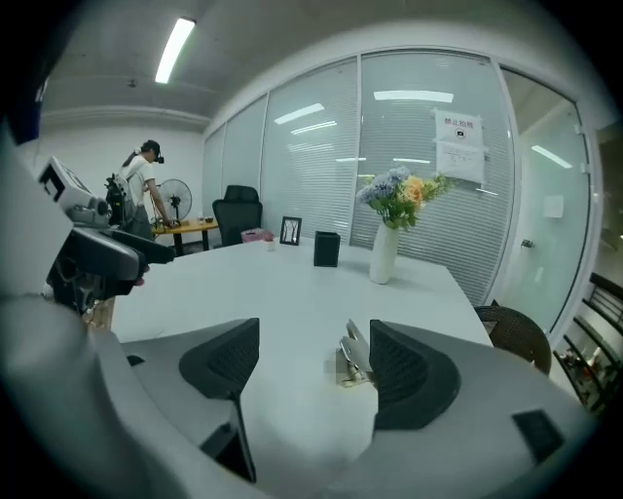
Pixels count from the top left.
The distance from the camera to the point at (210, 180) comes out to 2282 mm.
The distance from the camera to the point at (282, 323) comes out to 259 mm.
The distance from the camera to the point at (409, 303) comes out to 329 mm.
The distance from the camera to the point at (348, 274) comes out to 489 mm.
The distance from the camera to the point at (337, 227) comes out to 1128 mm.
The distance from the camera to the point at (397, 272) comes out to 523 mm.
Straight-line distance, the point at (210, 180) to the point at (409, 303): 3227 mm.
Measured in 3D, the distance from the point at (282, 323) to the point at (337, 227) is 956 mm.
